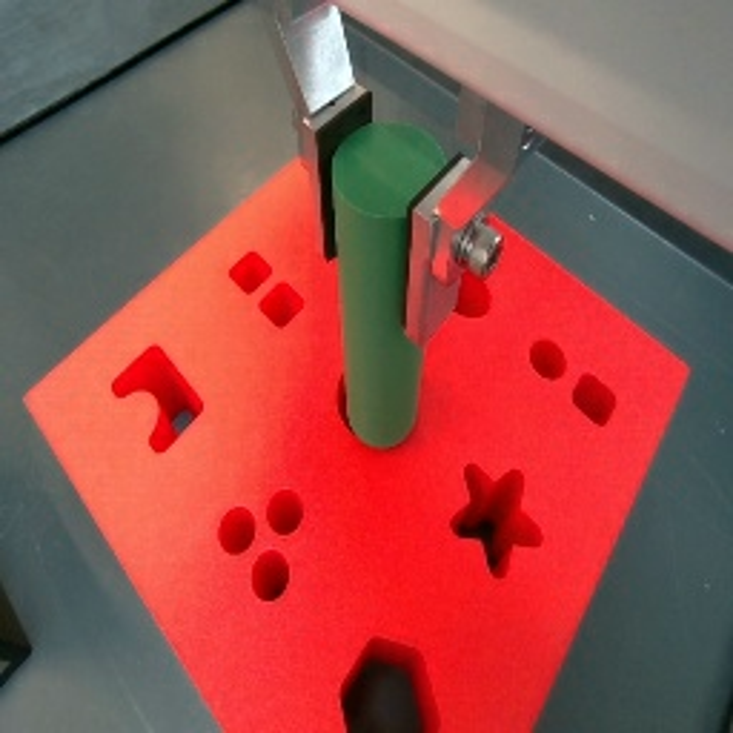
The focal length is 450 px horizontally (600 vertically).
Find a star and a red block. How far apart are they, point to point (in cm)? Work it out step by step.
Star: at (493, 516), depth ~ 21.9 cm
Red block: at (279, 556), depth ~ 18.0 cm
Gap in the image plane ~ 9.9 cm
Depth gap = 21.9 - 18.0 = 3.9 cm
Total distance = sqrt(gap in the image plane**2 + depth gap**2) = sqrt(9.9**2 + 3.9**2) = 10.6 cm
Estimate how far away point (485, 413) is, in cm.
20.6
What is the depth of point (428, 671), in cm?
16.2
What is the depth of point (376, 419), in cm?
17.8
